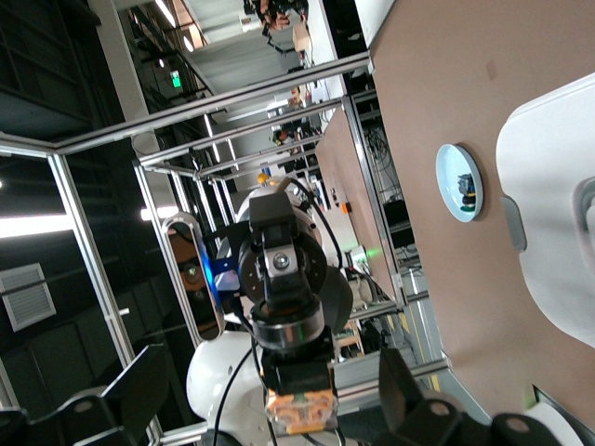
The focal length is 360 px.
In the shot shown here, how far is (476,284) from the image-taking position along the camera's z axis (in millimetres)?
919

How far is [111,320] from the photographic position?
4.228ft

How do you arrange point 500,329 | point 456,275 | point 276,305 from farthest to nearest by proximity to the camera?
point 456,275, point 500,329, point 276,305

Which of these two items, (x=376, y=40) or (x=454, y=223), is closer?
(x=454, y=223)

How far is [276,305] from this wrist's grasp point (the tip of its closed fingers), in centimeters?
3.0

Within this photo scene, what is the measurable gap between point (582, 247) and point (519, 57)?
1.210ft

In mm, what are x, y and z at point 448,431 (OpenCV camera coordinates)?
(40, 55, 95)

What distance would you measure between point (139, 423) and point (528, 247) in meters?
0.404

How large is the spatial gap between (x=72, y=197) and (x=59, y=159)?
0.456 ft

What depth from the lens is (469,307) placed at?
3.307 feet

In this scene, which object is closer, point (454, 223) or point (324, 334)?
point (324, 334)

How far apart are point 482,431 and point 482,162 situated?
0.726m

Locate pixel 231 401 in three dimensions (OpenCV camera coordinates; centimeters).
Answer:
(-11.1, 28.7, 57.9)

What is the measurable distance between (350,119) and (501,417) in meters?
2.023

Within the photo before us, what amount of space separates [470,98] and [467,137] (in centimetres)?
8.6

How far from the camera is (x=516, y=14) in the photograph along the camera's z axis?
52.4cm

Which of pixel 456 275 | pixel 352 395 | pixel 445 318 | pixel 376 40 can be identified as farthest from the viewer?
pixel 352 395

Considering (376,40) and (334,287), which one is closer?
(334,287)

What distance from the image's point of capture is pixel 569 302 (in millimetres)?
345

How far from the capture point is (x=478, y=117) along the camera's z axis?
697mm

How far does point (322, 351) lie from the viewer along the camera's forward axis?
19.5cm

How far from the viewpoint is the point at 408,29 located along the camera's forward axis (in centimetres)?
89.8

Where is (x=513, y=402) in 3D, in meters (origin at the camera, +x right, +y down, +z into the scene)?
(0.532, 0.444, 0.886)

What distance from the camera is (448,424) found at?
9.8 centimetres

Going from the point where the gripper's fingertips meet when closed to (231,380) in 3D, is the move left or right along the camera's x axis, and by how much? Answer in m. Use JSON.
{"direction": "left", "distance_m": 0.096}

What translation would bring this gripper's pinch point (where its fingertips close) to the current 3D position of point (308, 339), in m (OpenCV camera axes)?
(0.015, 0.000, 0.023)

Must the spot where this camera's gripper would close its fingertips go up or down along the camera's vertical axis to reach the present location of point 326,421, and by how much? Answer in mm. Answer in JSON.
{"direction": "down", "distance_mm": 52}
